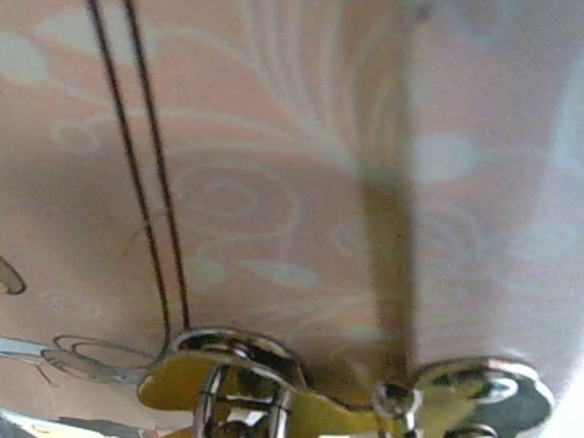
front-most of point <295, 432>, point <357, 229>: point <357, 229>
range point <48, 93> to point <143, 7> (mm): 10
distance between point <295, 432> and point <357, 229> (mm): 38
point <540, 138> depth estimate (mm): 45
